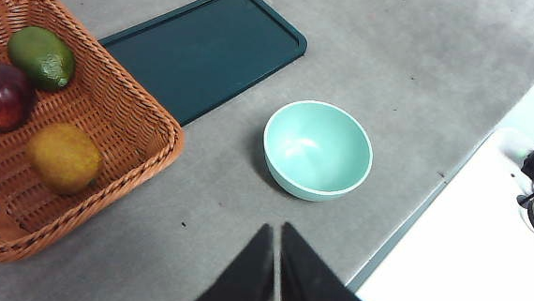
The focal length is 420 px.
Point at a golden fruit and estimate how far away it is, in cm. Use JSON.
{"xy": [63, 156], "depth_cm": 39.1}
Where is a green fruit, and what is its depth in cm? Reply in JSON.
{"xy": [41, 57], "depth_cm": 44.2}
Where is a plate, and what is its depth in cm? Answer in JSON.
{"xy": [206, 49], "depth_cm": 57.3}
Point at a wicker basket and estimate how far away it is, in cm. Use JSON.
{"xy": [150, 128], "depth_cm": 43.6}
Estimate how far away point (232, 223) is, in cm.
44.3
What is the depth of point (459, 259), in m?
0.470
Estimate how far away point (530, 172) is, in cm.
54.7
